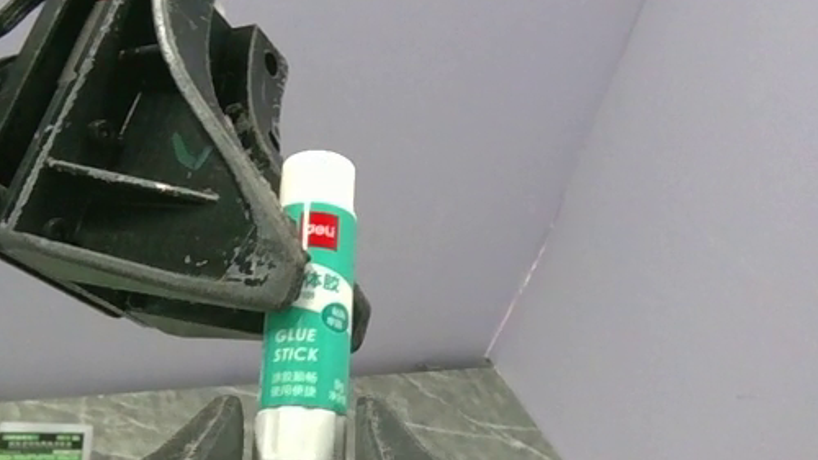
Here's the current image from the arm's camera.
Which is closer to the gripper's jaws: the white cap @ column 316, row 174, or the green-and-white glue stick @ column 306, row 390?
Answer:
green-and-white glue stick
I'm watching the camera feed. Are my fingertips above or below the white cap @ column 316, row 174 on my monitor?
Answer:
below
